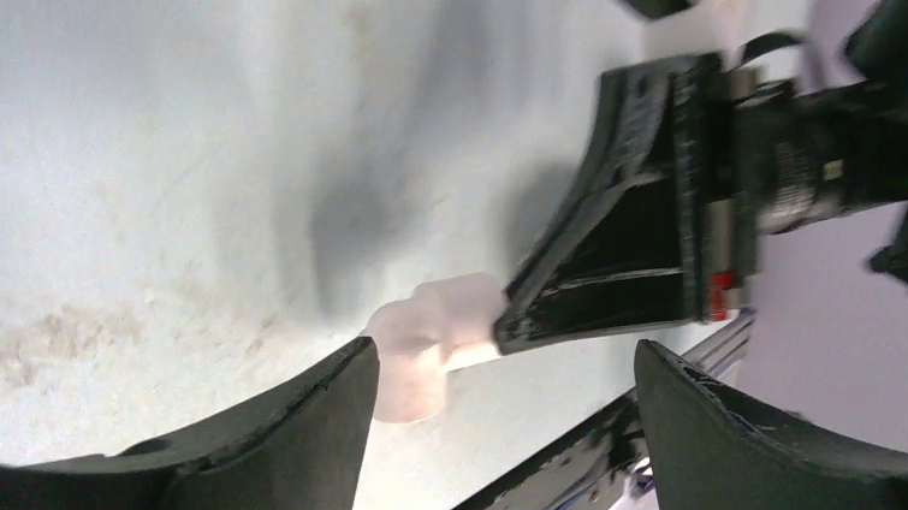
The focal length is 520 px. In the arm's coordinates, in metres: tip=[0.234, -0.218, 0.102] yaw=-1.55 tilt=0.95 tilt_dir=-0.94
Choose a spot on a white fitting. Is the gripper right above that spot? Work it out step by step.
White fitting: at (429, 330)
Going straight down, the gripper lands at: (320, 270)
Offset right in the picture ≈ 0.014 m
Offset up in the picture ≈ -0.015 m
Picture right, in the arm's axes = (cos(yaw), sin(yaw)) = (cos(-1.55), sin(-1.55)) = (0.021, -1.000)
Picture up, in the arm's axes = (-sin(yaw), cos(yaw)) = (1.000, 0.021)
Move = offset right × picture right + offset up × picture up = 0.014 × (0.021, -1.000) + (-0.015) × (1.000, 0.021) = (-0.015, -0.014) m
New position = tip + move = (0.234, -0.218) + (-0.015, -0.014) = (0.219, -0.232) m
Distance to move = √((-0.015)² + (-0.014)²) = 0.021 m
Lined up (within 0.02 m)? 0.021 ≥ 0.02, so no
